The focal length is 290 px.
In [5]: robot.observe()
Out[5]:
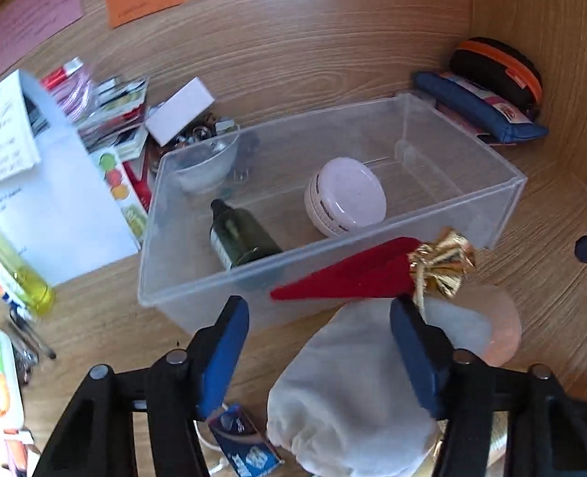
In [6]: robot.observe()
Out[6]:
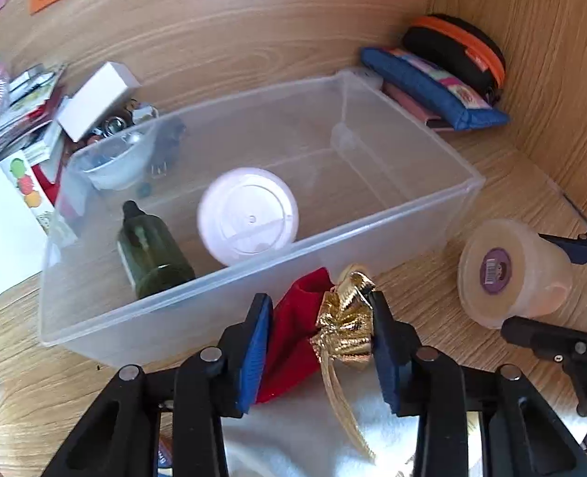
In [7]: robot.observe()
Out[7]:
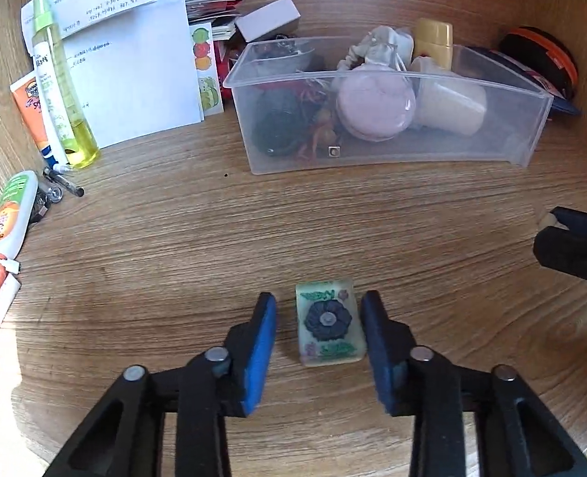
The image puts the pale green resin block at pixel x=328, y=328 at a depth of four inches.
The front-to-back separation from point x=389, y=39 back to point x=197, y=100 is three inches.
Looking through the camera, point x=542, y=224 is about four inches away.
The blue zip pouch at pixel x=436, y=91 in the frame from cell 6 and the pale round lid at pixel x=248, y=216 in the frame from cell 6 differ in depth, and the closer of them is the pale round lid.
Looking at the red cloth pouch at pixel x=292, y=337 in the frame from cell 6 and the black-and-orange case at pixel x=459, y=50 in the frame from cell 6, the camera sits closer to the red cloth pouch.
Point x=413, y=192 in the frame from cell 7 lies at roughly seven inches from the camera.
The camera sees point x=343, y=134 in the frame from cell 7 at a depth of seven inches.
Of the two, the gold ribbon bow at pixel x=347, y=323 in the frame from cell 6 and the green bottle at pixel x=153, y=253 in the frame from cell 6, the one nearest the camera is the gold ribbon bow.
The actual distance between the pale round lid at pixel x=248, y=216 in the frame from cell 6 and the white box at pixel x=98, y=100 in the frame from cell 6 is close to seven inches.
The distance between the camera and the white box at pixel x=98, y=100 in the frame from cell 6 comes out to seven inches.
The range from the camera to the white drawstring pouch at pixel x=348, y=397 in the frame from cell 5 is four inches.
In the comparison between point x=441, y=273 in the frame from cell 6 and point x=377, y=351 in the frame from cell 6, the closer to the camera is point x=377, y=351 in the frame from cell 6.
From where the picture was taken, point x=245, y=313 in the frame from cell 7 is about five inches away.
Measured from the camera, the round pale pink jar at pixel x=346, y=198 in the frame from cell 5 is seven inches away.
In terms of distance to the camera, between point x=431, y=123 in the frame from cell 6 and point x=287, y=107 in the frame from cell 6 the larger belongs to point x=431, y=123 in the frame from cell 6.
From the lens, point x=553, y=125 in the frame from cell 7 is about ten inches away.
